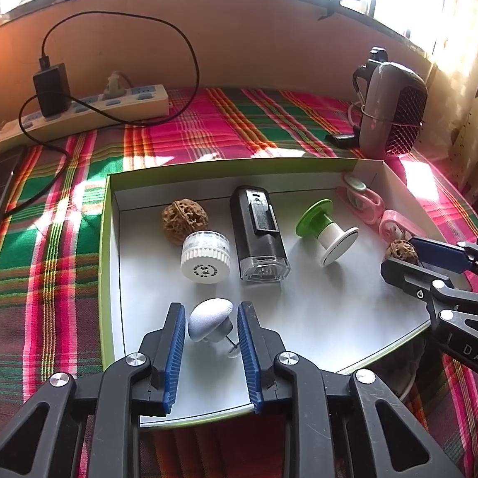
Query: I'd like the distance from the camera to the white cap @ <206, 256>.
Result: 129 mm
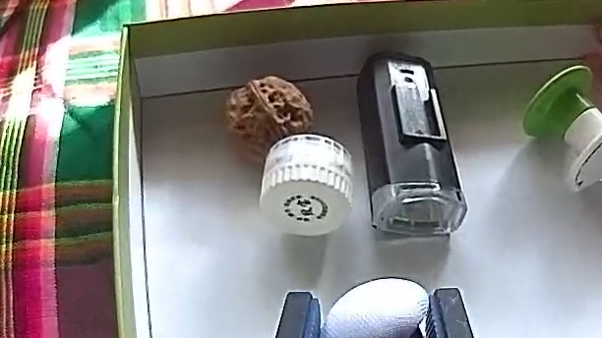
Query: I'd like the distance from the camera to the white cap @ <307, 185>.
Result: 167 mm
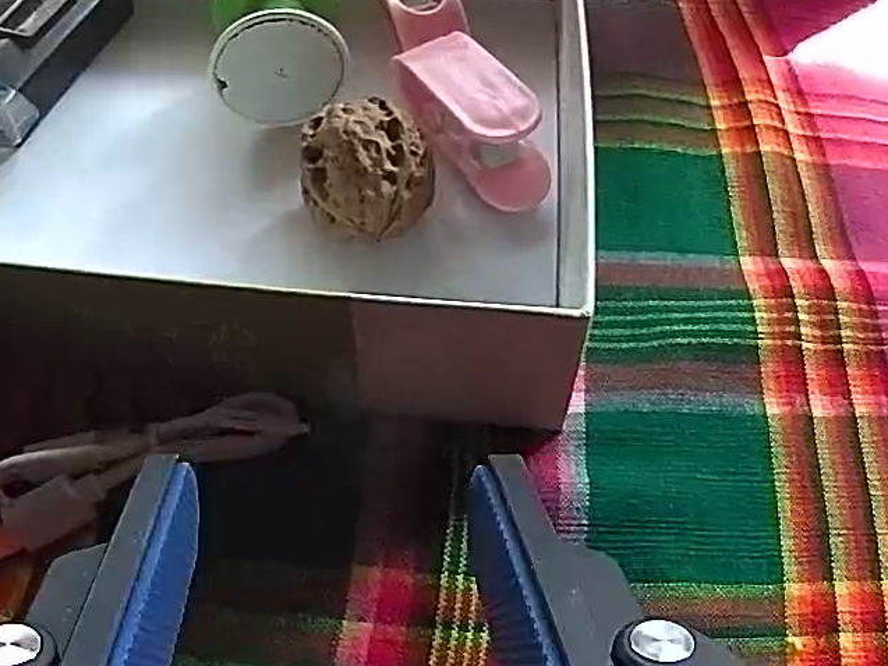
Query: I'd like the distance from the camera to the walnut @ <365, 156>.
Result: 169 mm
